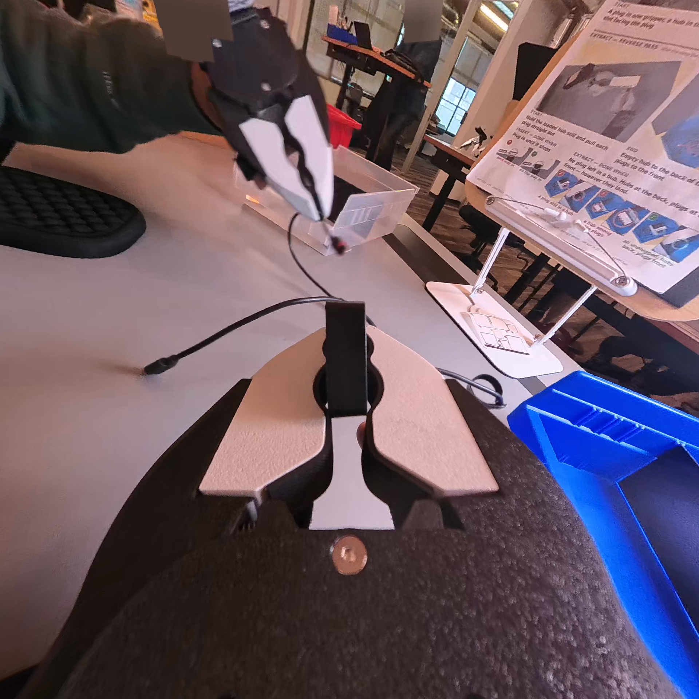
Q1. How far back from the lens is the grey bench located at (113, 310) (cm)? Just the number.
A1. 26.0

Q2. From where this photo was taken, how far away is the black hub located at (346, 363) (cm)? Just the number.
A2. 7.8

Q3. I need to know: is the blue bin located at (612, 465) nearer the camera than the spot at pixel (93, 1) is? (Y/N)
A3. Y.

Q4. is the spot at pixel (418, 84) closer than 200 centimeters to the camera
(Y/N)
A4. N.

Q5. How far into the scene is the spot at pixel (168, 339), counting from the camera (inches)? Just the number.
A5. 10.1

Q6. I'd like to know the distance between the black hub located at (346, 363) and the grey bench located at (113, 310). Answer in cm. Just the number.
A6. 27.9

